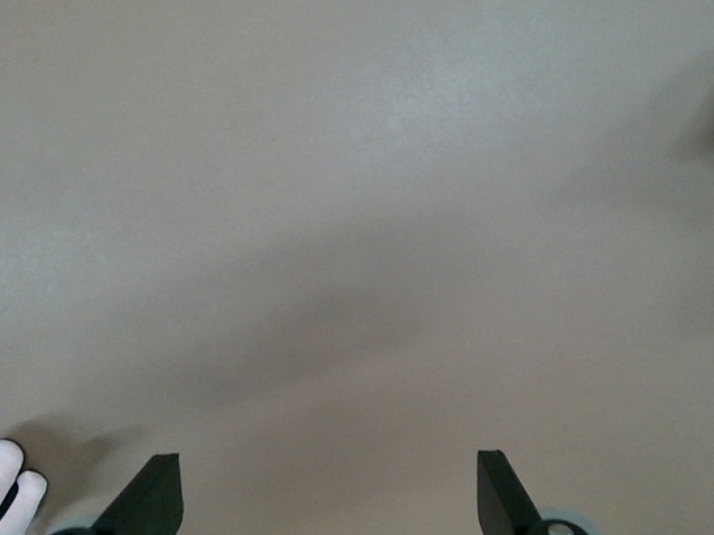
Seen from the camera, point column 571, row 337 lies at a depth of 572 mm.
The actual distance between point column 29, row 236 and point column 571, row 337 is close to 628 mm.
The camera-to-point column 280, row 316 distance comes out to 580 mm.
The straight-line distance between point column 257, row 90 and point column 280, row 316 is 248 mm.
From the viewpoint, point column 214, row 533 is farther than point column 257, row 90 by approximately 112 mm.
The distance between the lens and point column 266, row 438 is 612 mm.
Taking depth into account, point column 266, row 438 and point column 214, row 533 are 157 mm apart.
